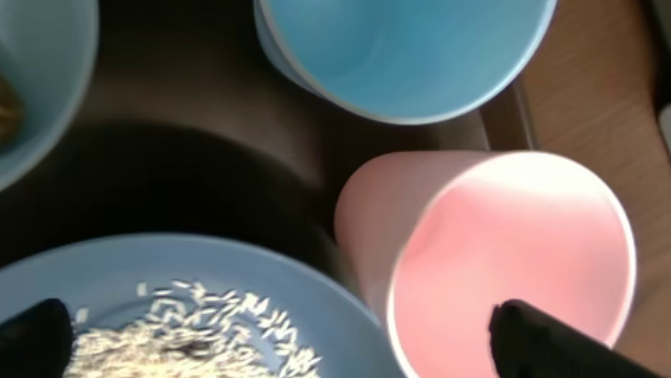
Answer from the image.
Input: To get the brown serving tray @ (205, 149) to the large blue bowl @ (88, 274), which way does it have to go in the frame: down or up?
Output: down
Input: Which horizontal direction in the frame leads the brown serving tray @ (205, 149) to the large blue bowl @ (88, 274)?
Output: left
Input: Which way does the rice @ (174, 364) need to move, left or right, to be horizontally centred in the photo?
Output: right
Input: If the robot picked up the rice @ (174, 364), which way would it have to carry it in the image to reach the large blue bowl @ (88, 274), down or up?
Output: up
